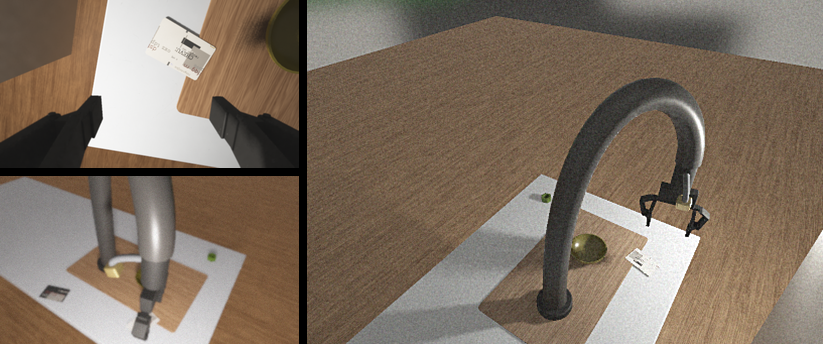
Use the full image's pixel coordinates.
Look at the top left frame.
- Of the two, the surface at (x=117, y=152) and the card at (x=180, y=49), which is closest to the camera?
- The card at (x=180, y=49).
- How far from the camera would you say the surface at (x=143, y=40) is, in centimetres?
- 25.1 cm.
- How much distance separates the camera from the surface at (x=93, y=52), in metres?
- 0.932 m.
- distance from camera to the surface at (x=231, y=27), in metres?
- 0.250 m.
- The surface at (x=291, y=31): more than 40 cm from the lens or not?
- No.
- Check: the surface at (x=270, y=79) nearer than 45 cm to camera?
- Yes.
